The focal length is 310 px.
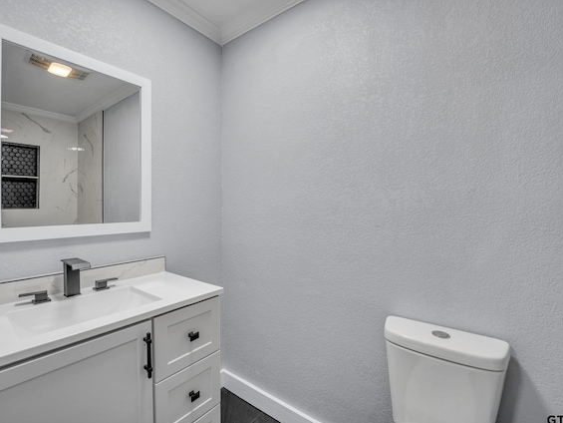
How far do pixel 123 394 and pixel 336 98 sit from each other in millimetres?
1524

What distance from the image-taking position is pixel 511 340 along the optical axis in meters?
1.12

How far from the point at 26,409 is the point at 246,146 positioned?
150 centimetres

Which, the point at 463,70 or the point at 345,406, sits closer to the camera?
the point at 463,70

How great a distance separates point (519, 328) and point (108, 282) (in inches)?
67.4

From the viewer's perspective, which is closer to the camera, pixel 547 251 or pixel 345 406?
pixel 547 251

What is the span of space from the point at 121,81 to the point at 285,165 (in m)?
0.92

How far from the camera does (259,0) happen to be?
1.70m

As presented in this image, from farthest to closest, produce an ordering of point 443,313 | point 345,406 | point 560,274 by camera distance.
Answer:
point 345,406 > point 443,313 > point 560,274

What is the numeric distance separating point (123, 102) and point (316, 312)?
1461mm

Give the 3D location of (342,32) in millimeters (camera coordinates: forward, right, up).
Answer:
(1488, 294, 869)

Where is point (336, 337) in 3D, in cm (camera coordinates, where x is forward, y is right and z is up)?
(153, 27, -63)

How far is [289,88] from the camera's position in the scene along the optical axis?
5.51ft

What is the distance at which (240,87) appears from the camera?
191 cm

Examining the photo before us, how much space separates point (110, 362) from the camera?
1035 millimetres

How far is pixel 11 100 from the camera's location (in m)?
1.20

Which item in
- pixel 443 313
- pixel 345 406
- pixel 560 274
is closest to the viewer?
pixel 560 274

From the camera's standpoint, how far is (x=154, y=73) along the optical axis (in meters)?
1.66

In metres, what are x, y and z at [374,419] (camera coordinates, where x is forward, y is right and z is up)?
(1.41, 0.43, -0.96)

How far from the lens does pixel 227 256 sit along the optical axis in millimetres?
2006

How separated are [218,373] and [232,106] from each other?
1.52 metres

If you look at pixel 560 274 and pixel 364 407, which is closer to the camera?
pixel 560 274

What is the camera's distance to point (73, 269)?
4.11ft
